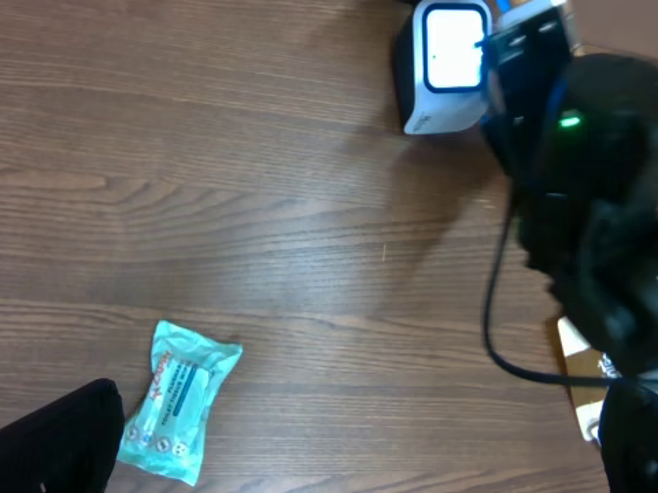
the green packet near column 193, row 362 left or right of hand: Left.
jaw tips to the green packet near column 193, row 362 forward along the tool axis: 251mm.
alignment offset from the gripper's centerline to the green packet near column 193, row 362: 146mm to the left, 204mm down.
